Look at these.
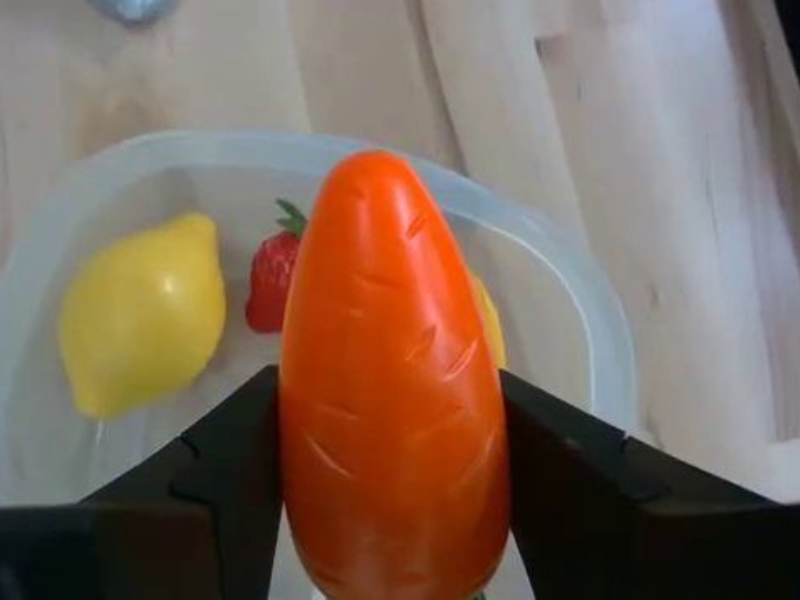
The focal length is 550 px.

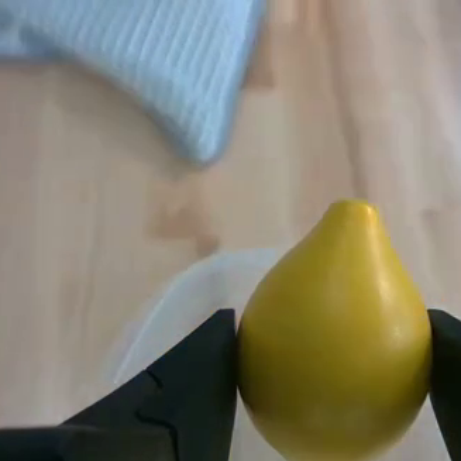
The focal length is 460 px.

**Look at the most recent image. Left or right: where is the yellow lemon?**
Right

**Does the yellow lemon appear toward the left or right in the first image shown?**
Left

